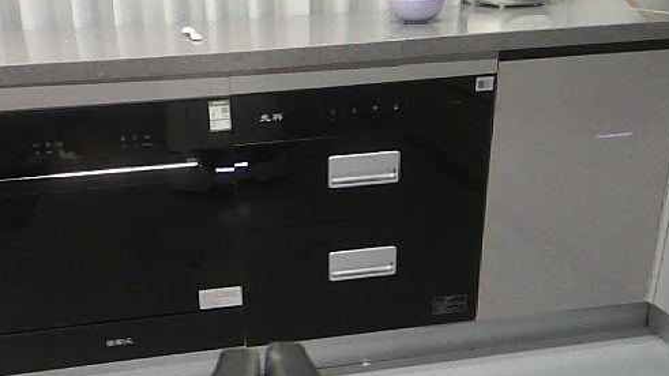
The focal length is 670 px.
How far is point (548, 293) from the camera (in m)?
1.71
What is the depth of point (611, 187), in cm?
160.8
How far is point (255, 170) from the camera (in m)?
1.46
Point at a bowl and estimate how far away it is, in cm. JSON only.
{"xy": [410, 7], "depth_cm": 158.4}
